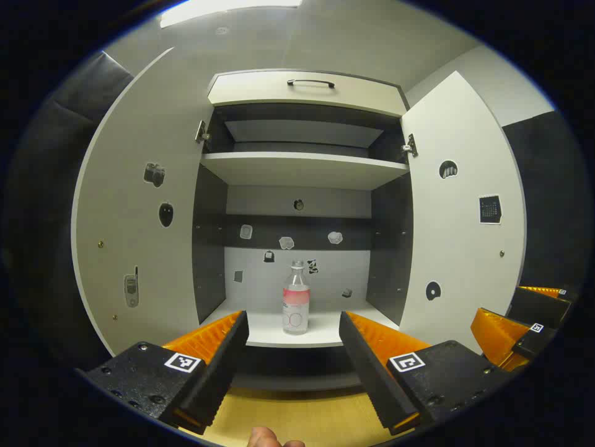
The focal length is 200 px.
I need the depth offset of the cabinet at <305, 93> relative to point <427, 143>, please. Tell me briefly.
By about 6.6 cm.

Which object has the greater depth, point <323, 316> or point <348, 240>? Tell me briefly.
point <348, 240>

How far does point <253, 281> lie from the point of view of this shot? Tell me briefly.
It's about 62.3 cm away.

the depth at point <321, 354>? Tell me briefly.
The camera is 49.0 cm from point <321, 354>.

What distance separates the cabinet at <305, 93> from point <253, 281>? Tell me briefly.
Around 64.0 cm, point to point.

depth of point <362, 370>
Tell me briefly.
Somewhere near 7.8 cm.

